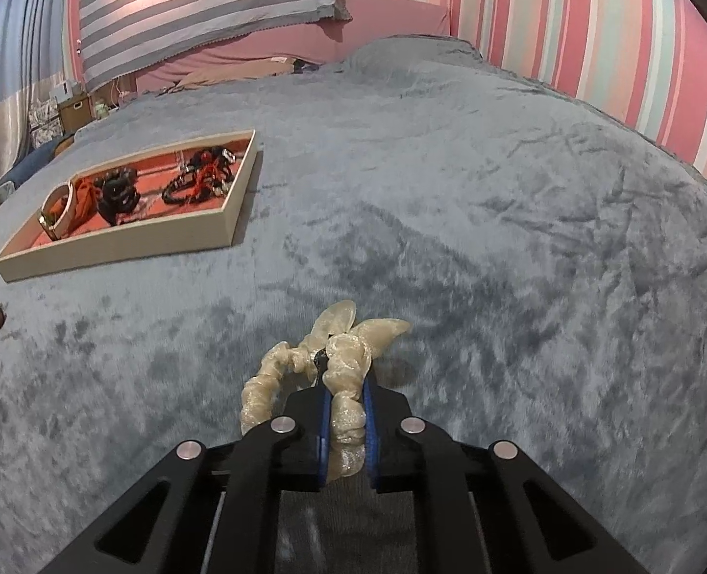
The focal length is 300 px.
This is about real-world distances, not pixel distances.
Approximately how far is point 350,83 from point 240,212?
3.127 feet

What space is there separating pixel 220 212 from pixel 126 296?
0.099 m

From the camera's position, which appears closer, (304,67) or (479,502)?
(479,502)

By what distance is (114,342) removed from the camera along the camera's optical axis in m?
0.155

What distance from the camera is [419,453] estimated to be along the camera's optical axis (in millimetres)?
70

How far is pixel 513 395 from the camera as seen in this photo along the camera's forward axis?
0.481ft

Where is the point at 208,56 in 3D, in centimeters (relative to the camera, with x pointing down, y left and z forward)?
(-138.6, 84.0, 125.2)

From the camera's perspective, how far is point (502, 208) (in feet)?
0.834

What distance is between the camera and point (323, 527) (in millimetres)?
101

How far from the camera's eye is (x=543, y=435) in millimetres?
125

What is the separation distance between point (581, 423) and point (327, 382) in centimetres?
14.9

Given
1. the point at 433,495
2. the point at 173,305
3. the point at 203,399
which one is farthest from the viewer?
the point at 173,305

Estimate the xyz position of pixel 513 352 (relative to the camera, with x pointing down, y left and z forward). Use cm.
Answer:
(4.0, -10.0, 16.6)

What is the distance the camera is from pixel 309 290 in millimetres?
194

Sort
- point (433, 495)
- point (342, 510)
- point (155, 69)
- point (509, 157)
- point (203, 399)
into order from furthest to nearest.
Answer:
point (155, 69)
point (509, 157)
point (203, 399)
point (342, 510)
point (433, 495)

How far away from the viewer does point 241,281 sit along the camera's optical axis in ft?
0.654

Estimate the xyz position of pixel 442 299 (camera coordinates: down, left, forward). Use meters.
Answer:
(0.008, -0.059, 0.195)

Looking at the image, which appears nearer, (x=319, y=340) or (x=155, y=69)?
(x=319, y=340)

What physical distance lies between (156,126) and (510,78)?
1.204 m

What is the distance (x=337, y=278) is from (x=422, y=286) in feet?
0.189

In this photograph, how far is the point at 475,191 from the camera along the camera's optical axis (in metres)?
0.279

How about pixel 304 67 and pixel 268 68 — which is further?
pixel 304 67

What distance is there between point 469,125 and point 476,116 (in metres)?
0.034
